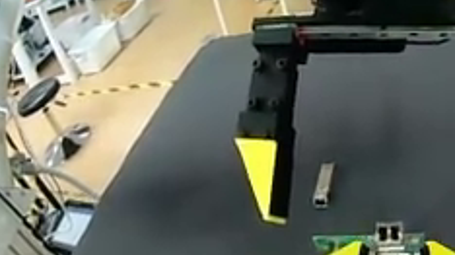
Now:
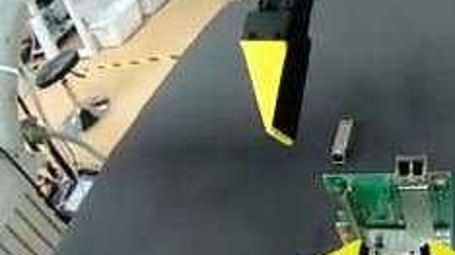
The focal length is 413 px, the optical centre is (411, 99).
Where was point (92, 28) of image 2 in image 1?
[71, 54]
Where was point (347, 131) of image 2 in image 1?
[328, 175]
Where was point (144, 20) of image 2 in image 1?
[123, 46]
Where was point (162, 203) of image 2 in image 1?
[157, 245]
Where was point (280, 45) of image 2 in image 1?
[271, 144]
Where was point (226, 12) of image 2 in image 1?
[206, 52]
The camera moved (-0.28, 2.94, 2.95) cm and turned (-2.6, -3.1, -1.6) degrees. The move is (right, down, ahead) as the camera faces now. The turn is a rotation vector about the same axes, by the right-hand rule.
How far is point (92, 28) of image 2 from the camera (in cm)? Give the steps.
Same point in image 1: (71, 54)
Lens distortion: too large to triangulate
Depth by eye ≈ 243.0 cm
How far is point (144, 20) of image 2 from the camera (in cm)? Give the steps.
Same point in image 1: (123, 46)
Lens distortion: too large to triangulate
Depth by eye ≈ 278.1 cm
